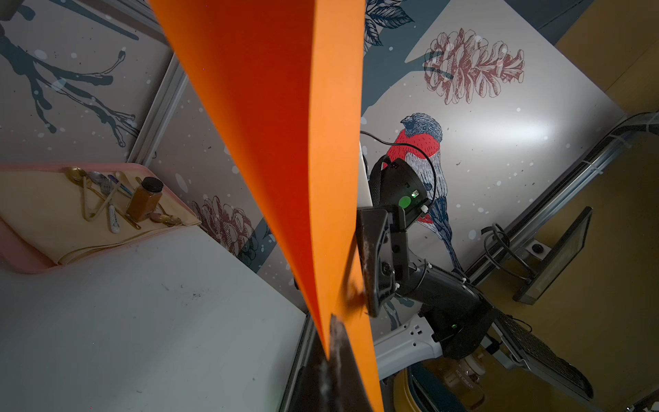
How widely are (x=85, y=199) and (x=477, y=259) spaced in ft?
3.406

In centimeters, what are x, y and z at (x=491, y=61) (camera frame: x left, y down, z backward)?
(-40.9, -32.7, -57.7)

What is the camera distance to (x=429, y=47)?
23.24 inches

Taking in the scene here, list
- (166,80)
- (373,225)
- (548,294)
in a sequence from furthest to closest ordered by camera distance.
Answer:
(548,294) → (166,80) → (373,225)

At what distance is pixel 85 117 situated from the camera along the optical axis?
584 millimetres

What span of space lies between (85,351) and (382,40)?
0.841 meters

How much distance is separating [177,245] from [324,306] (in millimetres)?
677

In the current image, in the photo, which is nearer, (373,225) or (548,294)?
(373,225)

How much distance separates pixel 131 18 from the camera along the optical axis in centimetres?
53.3

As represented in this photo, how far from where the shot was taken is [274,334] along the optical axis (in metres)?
0.607

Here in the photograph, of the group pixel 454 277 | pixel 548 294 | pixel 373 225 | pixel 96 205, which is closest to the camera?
pixel 373 225

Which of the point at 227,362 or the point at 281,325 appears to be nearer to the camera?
the point at 227,362

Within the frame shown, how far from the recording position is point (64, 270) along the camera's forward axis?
42.3 cm

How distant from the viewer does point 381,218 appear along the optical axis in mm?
182

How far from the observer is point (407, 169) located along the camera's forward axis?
275 mm

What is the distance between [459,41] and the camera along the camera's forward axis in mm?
578

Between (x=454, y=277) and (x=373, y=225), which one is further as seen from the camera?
(x=454, y=277)

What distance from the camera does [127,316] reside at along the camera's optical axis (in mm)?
430

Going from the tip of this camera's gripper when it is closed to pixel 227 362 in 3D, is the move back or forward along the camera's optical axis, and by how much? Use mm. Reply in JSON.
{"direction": "forward", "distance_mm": 386}

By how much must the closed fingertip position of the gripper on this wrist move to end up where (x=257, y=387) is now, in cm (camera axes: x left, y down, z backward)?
(14.7, 31.4, -38.7)

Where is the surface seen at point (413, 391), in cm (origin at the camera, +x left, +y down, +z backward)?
(-23.9, 49.7, -64.3)

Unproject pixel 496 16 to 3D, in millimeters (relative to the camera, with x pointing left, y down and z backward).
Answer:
(-405, -416, -555)

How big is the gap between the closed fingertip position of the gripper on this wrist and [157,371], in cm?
47.8

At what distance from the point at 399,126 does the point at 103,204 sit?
77.3 cm

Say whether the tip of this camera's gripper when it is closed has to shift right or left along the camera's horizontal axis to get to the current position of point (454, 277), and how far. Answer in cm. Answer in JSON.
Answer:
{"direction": "right", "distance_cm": 19.8}

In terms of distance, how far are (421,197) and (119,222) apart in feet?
2.227

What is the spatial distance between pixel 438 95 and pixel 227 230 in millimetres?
749
